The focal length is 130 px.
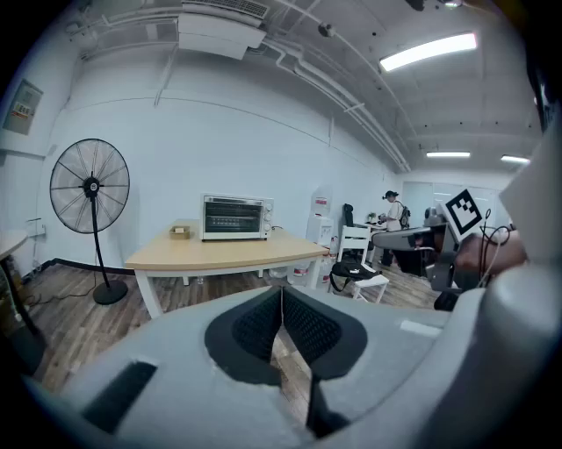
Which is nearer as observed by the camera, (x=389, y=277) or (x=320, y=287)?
(x=320, y=287)

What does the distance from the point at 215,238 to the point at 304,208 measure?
1.568 m

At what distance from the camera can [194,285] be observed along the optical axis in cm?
130.4

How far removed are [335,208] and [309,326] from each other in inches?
101.85

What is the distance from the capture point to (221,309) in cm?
7.0

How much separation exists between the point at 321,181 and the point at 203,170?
1.772 metres

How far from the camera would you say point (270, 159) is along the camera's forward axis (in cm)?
164.6

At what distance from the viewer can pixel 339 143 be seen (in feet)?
7.331

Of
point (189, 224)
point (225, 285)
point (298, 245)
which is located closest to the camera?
point (298, 245)

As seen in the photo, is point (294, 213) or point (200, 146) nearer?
point (200, 146)

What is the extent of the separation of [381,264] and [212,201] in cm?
324.8

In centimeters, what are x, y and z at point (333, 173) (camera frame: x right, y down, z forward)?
(95.1, -91.0, 225.3)

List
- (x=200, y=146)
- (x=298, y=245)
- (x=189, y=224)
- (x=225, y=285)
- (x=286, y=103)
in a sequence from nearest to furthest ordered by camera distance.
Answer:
(x=298, y=245), (x=189, y=224), (x=200, y=146), (x=225, y=285), (x=286, y=103)

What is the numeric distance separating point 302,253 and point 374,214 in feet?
11.013

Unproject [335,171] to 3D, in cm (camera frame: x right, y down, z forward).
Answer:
(101.6, -95.8, 227.7)

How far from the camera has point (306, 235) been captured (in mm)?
2142

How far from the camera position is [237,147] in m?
1.417

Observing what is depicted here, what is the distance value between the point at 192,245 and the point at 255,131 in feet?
5.161

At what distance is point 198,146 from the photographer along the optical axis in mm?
1205

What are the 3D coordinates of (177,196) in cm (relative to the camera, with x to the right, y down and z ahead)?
(-110.6, -27.7, 119.5)

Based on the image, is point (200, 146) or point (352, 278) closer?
point (352, 278)

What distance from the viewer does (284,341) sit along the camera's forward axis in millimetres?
859

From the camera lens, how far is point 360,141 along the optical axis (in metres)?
2.574
